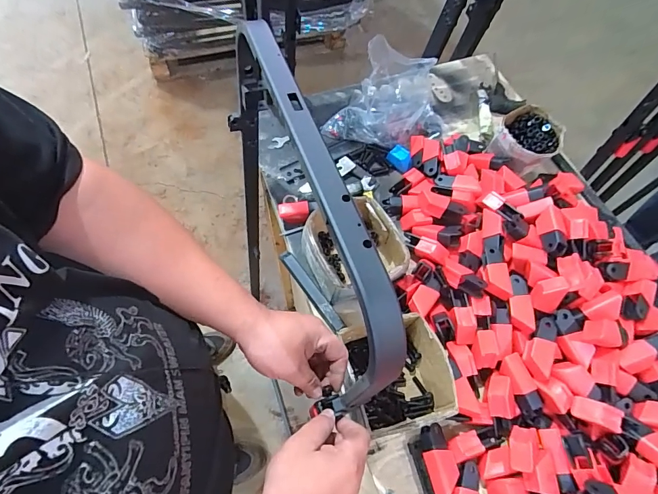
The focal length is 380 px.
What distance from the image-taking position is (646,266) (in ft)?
2.136

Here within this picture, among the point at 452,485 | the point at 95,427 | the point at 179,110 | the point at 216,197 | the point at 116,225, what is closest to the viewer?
the point at 95,427

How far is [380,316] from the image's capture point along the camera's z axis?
33.0cm

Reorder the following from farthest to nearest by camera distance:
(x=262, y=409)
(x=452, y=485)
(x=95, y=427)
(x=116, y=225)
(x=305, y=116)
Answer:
(x=262, y=409) > (x=452, y=485) > (x=305, y=116) > (x=116, y=225) > (x=95, y=427)

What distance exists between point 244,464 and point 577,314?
1018 mm

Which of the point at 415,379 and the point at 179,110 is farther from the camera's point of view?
the point at 179,110

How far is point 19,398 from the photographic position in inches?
8.29

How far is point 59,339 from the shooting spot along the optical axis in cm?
24.4

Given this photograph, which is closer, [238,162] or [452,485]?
[452,485]

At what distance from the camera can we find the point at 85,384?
0.758 feet

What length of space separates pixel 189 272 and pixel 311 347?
0.157m

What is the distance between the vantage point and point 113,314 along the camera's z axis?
0.291 m

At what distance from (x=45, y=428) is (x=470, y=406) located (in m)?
0.501

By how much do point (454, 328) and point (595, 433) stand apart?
0.229 m

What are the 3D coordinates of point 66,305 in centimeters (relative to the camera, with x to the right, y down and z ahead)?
(-18.5, 4.2, 26.9)

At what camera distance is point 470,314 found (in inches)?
22.95

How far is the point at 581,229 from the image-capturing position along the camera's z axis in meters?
0.622

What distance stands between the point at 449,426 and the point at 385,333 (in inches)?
13.09

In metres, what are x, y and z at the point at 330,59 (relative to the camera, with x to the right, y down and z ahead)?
(0.009, -1.036, 2.140)

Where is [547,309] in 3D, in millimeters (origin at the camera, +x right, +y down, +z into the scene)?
(331, 94, 583)

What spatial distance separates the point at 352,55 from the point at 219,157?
97.9 cm

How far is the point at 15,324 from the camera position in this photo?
0.201m

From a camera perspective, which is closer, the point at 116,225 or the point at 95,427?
the point at 95,427
